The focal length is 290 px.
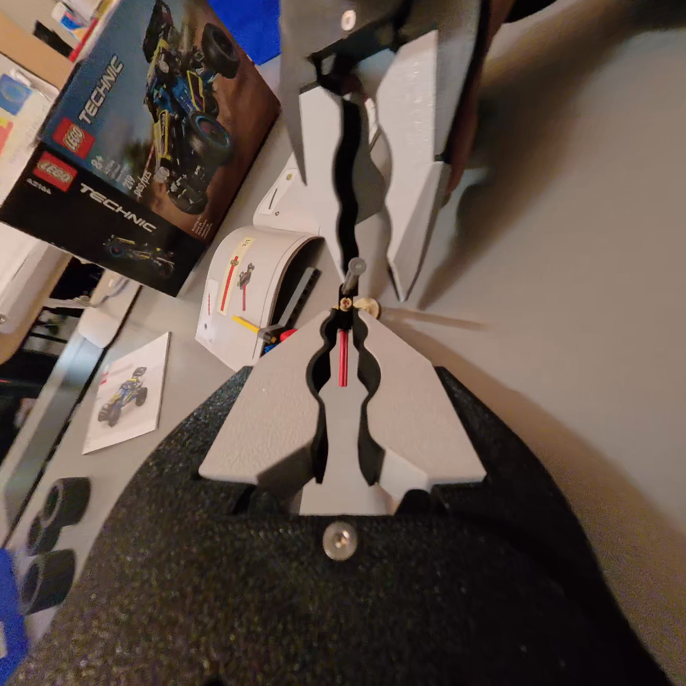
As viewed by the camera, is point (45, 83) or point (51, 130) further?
point (45, 83)

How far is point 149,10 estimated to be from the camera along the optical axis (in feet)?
0.770

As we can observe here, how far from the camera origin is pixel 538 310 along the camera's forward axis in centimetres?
13.3

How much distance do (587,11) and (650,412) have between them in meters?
0.228

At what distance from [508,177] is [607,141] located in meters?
0.042

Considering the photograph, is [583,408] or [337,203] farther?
[337,203]

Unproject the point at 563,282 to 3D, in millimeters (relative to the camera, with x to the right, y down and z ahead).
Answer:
(101, -27, 131)

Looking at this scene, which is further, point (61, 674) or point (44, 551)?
point (44, 551)

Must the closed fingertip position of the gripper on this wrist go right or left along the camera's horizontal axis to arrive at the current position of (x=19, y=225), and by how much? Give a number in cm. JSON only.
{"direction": "left", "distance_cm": 25.0}

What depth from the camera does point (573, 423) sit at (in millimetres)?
114

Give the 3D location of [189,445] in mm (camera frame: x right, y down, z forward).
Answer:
(-38, 25, 71)

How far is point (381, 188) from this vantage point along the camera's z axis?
186 millimetres

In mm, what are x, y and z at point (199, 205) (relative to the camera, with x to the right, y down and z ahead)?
(-152, -146, 304)

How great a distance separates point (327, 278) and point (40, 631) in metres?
0.406

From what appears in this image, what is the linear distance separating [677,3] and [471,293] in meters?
0.172

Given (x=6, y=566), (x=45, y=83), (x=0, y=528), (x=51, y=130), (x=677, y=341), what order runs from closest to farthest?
(x=677, y=341) → (x=51, y=130) → (x=45, y=83) → (x=6, y=566) → (x=0, y=528)

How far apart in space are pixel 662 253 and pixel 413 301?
103 mm

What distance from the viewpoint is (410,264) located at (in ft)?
0.464

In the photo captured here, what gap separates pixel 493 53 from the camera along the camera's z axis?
0.640 ft

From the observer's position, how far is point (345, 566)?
0.154 ft

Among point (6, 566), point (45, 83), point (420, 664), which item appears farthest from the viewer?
point (6, 566)

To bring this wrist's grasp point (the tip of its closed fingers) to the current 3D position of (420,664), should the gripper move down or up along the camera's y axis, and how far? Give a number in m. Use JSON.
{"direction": "down", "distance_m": 0.057}

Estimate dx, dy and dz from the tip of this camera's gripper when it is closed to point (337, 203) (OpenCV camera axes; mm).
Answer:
(-3, -57, -5)

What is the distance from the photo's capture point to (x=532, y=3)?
149 mm

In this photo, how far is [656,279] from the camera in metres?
0.115

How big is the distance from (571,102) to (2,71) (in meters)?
0.483

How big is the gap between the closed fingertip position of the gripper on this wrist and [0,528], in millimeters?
571
